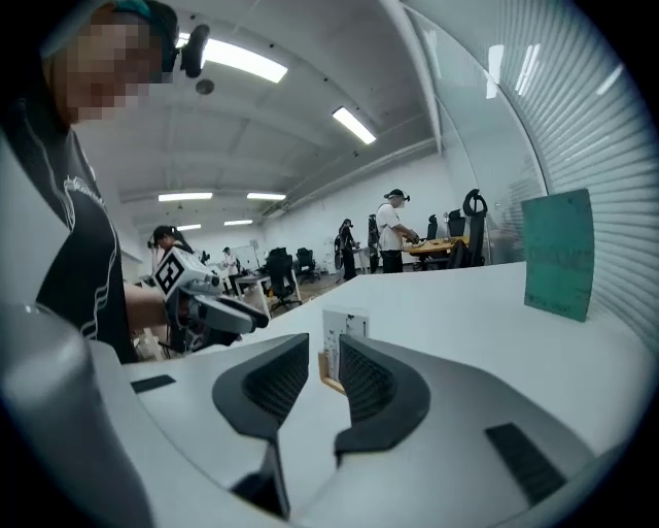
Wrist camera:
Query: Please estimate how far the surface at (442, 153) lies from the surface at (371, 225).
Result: 2.57 meters
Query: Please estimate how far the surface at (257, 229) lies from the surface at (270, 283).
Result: 4.93 meters
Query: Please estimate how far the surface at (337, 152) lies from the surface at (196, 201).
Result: 5.10 meters
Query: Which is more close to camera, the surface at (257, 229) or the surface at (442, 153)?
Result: the surface at (442, 153)
